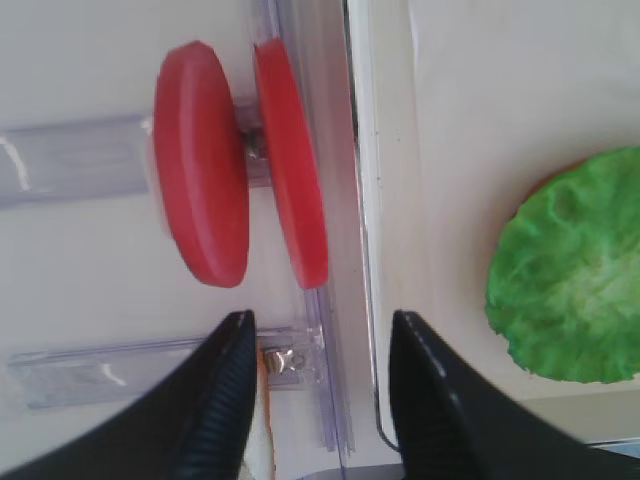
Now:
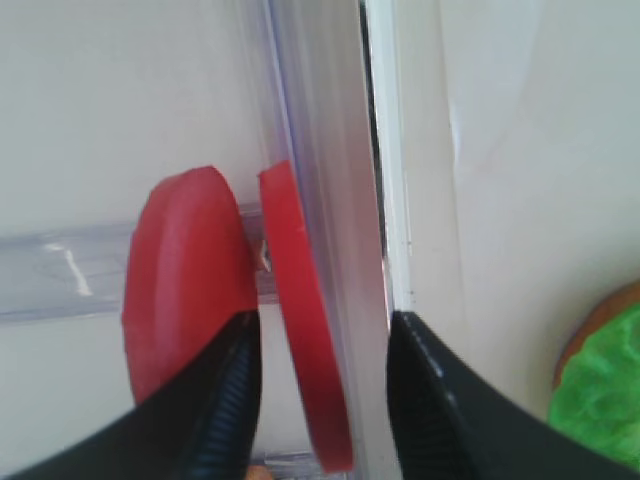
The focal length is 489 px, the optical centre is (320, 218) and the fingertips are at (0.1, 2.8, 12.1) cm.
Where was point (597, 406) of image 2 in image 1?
[528, 268]
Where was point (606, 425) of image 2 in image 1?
[536, 285]
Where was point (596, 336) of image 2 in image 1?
[526, 204]
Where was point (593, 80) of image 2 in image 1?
out of view
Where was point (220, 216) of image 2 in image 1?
[218, 98]
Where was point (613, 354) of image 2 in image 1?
[540, 220]
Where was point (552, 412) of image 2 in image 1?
[491, 274]
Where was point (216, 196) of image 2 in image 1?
[214, 76]
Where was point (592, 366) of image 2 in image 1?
[523, 230]
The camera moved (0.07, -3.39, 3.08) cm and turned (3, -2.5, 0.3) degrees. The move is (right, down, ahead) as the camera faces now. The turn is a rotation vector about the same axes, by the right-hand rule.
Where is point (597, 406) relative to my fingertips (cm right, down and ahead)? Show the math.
Match in image 1: (528, 268)
Lens distortion: small
Without the rotation = (528, 268) rotated by (-3, 2.5, -0.3) degrees = (556, 294)
Disparity in y = 294 - 406 = -112 px
Pixels from centre = 294 - 218 = 76 px
Depth = (focal length × move down - pixels from centre × move ahead) / disparity = (489 × (-3.39) - 76 × 3.08) / (-112) = (-1657.71 - 234.08) / (-112) = -1891.79 / (-112) = 16.9 cm
Right of the camera = (x - centre x) × depth / focal length = (597 - 320) × 16.9 / 489 = 9.6 cm
Down from the camera = (y - centre y) × depth / focal length = (406 - 218) × 16.9 / 489 = 6.5 cm
Offset = (right, down, depth) - fingertips = (9.6, 6.5, 16.9) - (0.1, 2.8, 12.1) = (9.5, 3.7, 4.8) cm
Between the fingers? no
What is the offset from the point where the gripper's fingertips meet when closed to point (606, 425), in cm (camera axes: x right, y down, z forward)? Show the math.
Match in image 1: (536, 285)
Lens distortion: small
Without the rotation = (536, 285) rotated by (-3, 2.5, -0.3) degrees = (564, 312)
Disparity in y = 312 - 425 = -113 px
Pixels from centre = 312 - 218 = 94 px
Depth = (focal length × move down - pixels from centre × move ahead) / disparity = (489 × (-3.39) - 94 × 3.08) / (-113) = (-1657.71 - 289.52) / (-113) = -1947.23 / (-113) = 17.2 cm
Right of the camera = (x - centre x) × depth / focal length = (606 - 320) × 17.2 / 489 = 10.1 cm
Down from the camera = (y - centre y) × depth / focal length = (425 - 218) × 17.2 / 489 = 7.3 cm
Offset = (right, down, depth) - fingertips = (10.1, 7.3, 17.2) - (0.1, 2.8, 12.1) = (10.0, 4.5, 5.1) cm
Between the fingers? no
